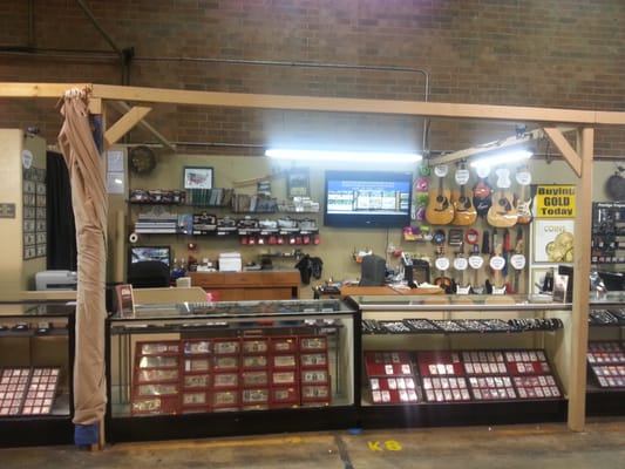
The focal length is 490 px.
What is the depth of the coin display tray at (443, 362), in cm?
397.3
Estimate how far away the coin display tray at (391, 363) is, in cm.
393.2
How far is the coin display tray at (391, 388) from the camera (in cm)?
381.2
